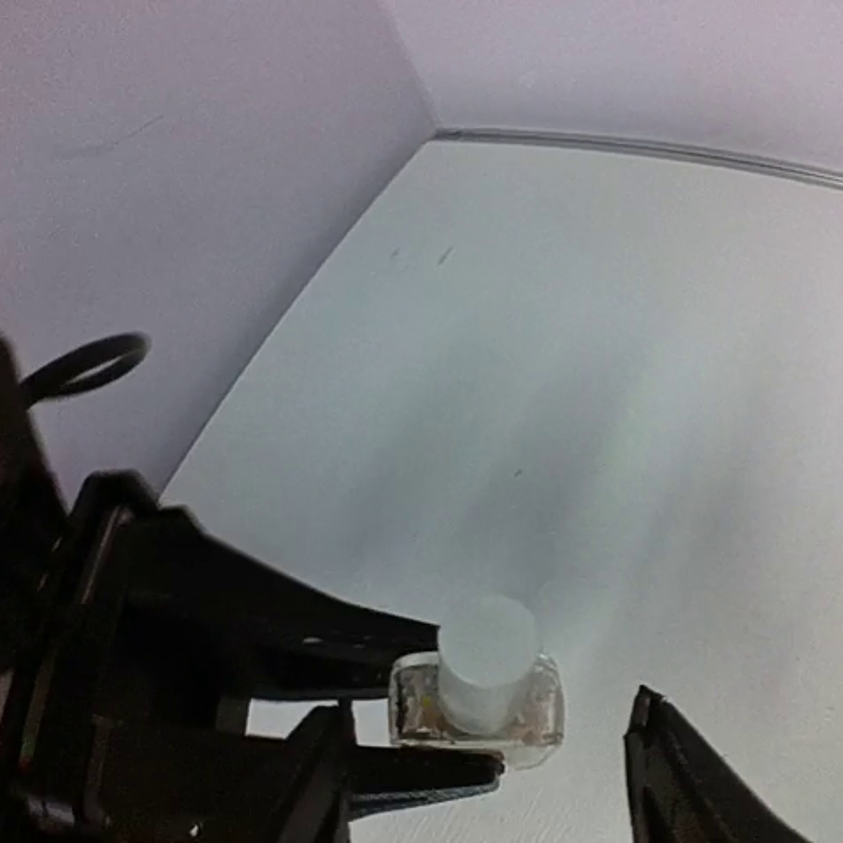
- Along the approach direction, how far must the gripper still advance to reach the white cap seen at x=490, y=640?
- 0.014 metres.
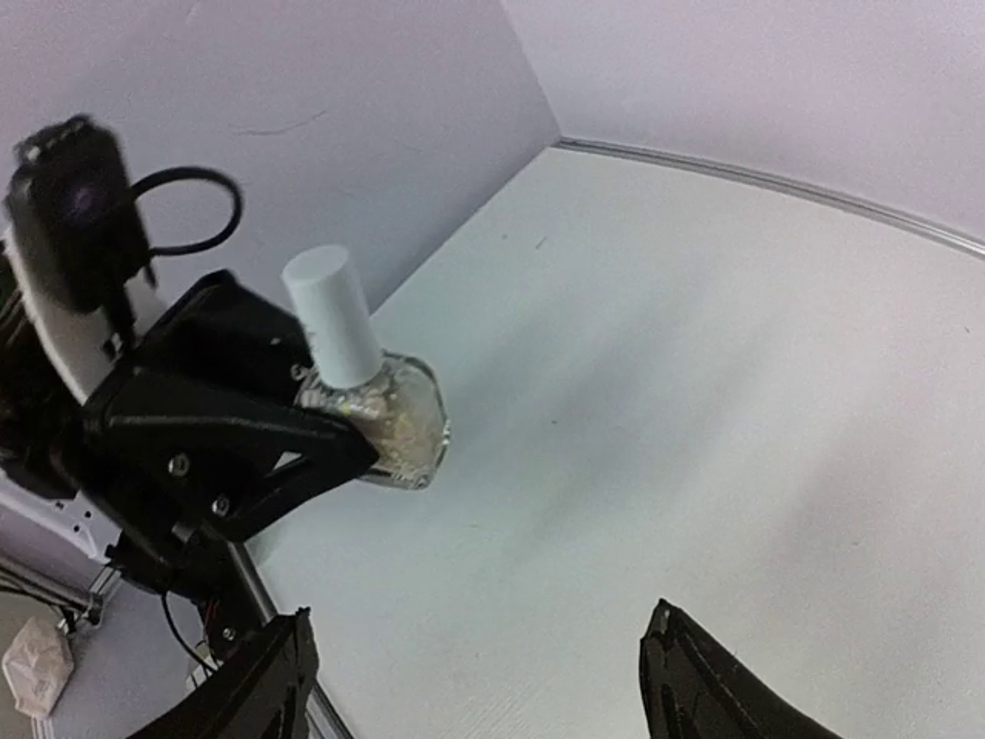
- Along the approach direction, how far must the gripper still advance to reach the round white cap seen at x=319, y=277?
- 0.042 metres.
